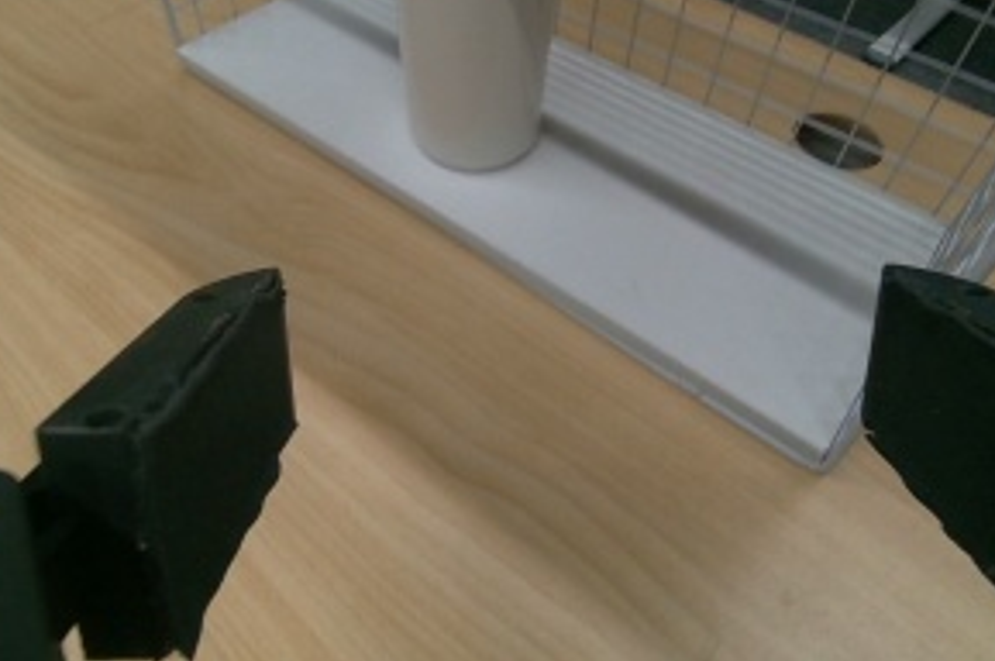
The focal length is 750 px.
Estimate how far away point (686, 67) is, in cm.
45.6
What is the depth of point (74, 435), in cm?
6.1
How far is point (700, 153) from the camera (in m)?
0.379
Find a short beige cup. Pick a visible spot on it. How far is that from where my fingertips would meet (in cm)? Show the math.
Where the fingertips would meet: pixel (571, 294), depth: about 11.2 cm
Short beige cup: pixel (473, 32), depth: about 29.8 cm
Forward = object depth - fingertip depth = 29.8 - 11.2 = 18.6 cm
Right of the fingertips: about -2.4 cm
Down from the fingertips: about -9.3 cm
Straight-line distance = sqrt(forward^2 + right^2 + down^2) = sqrt(18.6^2 + (-2.4)^2 + (-9.3)^2) = 20.9 cm
